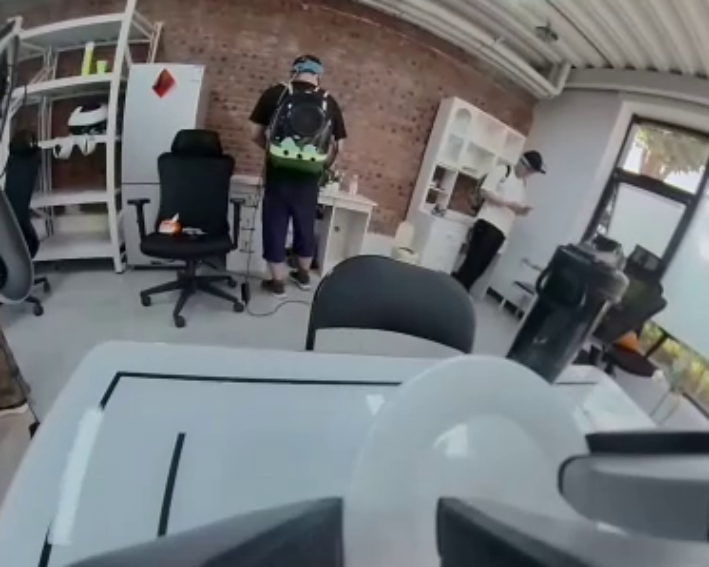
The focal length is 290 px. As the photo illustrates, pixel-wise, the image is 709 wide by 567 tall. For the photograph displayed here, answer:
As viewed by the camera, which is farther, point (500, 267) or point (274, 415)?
point (500, 267)

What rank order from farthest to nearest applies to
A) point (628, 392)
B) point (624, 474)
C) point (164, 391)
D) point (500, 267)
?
point (500, 267), point (628, 392), point (164, 391), point (624, 474)

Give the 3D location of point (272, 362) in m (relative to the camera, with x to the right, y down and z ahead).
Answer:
(-0.085, 0.078, 0.284)

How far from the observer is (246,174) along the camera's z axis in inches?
103.08

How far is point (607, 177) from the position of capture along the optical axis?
7.580ft

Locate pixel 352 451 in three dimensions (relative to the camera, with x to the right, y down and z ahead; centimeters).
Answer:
(-0.4, 13.2, 20.1)

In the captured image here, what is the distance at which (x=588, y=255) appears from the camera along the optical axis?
0.767 ft

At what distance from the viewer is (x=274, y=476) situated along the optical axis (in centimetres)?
17.0

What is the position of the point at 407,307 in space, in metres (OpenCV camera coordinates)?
(0.132, 0.057, 0.709)

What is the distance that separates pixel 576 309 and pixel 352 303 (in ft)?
1.646

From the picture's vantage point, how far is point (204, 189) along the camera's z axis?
185.6 cm

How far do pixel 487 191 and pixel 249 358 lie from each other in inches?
101.54

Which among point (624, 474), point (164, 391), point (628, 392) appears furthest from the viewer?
point (628, 392)

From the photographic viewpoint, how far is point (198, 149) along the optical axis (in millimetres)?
1822

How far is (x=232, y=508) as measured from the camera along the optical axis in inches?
5.58

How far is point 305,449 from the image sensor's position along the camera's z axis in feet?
0.644

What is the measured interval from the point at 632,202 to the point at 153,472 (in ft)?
11.821

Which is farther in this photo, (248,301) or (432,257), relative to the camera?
(432,257)

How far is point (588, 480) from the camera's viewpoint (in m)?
0.081

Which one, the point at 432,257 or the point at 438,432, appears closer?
the point at 438,432

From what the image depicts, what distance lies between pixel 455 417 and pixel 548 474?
6.8cm

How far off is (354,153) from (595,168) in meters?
2.343

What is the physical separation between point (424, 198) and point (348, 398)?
287.1 centimetres
